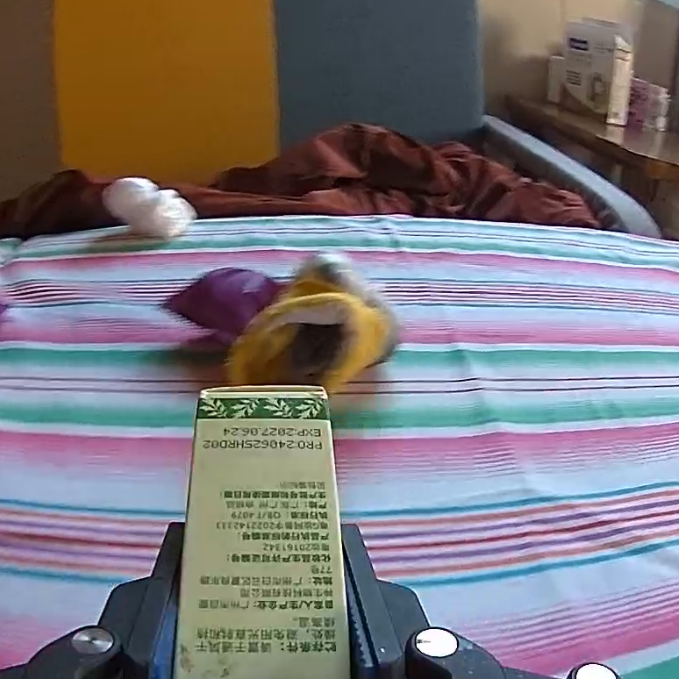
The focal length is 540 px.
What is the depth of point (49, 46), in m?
0.739
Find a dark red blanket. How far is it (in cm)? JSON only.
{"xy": [395, 170], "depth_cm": 54.9}
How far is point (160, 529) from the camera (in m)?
0.179
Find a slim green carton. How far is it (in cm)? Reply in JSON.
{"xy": [259, 539], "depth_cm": 9.9}
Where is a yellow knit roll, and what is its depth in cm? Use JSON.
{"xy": [316, 332], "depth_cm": 21.5}
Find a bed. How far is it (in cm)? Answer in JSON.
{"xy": [570, 416], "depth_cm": 22.3}
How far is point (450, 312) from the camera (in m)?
0.293
